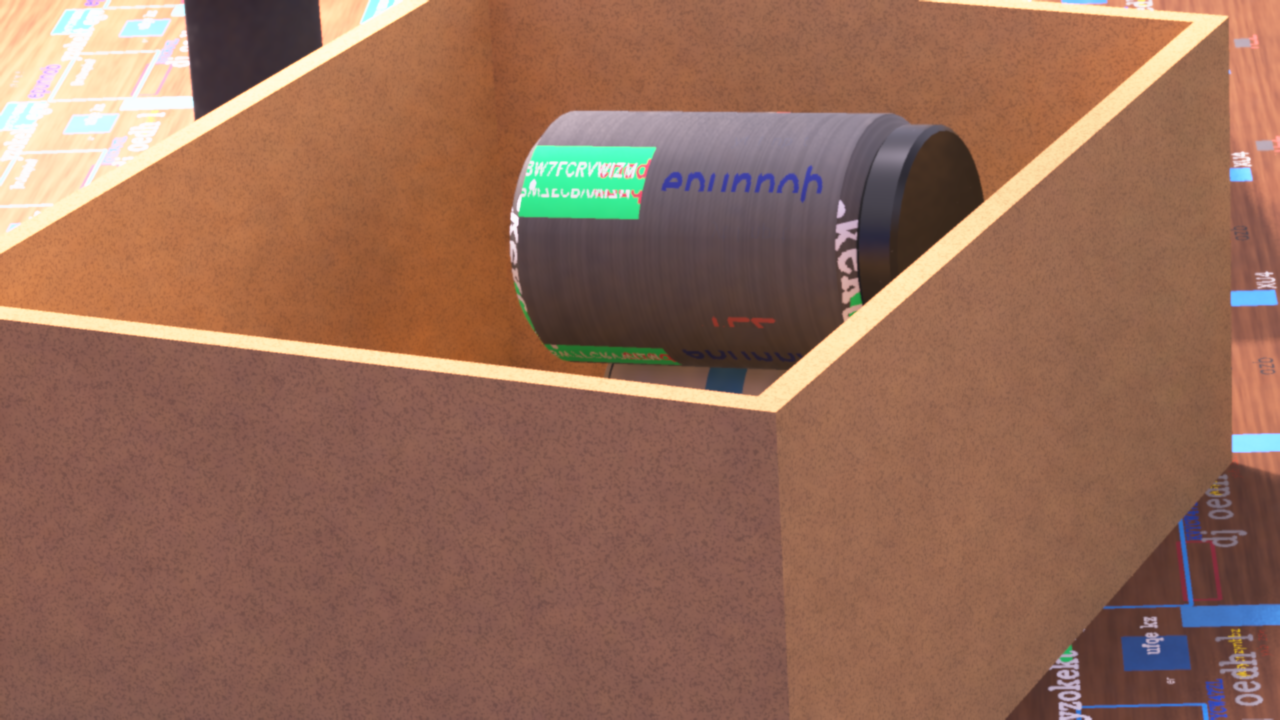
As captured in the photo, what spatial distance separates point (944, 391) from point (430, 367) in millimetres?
170

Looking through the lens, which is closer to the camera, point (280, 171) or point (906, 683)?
point (906, 683)

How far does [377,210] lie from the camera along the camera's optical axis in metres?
1.671

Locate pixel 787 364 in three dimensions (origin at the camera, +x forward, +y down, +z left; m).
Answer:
(1.559, 0.002, -0.050)

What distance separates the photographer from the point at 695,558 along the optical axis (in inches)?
51.57

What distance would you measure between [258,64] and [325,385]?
22.22 inches

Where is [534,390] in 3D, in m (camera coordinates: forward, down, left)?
(1.314, 0.009, 0.030)

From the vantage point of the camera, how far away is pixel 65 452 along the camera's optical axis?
1.395 metres

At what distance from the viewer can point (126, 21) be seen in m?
2.298

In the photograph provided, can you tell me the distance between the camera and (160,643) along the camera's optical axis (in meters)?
1.405

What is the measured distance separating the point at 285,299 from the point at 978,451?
0.299 meters

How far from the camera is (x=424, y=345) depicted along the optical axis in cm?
171.7

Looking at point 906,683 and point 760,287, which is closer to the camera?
point 906,683

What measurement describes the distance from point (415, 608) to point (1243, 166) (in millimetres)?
731

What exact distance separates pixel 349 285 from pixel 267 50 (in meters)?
0.257

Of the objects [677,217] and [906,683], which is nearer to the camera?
[906,683]

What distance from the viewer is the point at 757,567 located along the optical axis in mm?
1302

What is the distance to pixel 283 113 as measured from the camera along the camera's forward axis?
5.251 ft

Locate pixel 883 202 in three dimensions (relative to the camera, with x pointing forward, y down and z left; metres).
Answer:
(1.516, -0.052, -0.081)

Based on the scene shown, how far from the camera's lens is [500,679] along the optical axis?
135.4 centimetres

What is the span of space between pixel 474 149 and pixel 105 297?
264 millimetres
